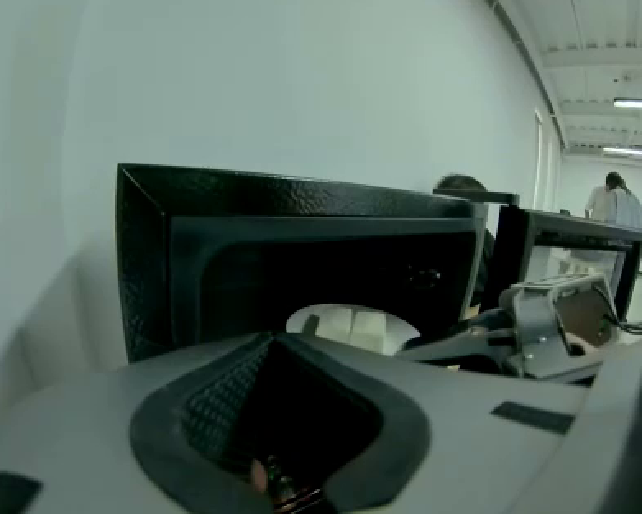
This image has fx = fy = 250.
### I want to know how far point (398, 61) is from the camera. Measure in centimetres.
73.9

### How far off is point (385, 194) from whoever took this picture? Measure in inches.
6.3

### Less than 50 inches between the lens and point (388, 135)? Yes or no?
Yes.

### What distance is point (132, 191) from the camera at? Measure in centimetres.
7.5

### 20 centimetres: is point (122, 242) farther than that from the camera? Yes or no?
No.

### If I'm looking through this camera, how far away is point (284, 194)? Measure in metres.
0.116

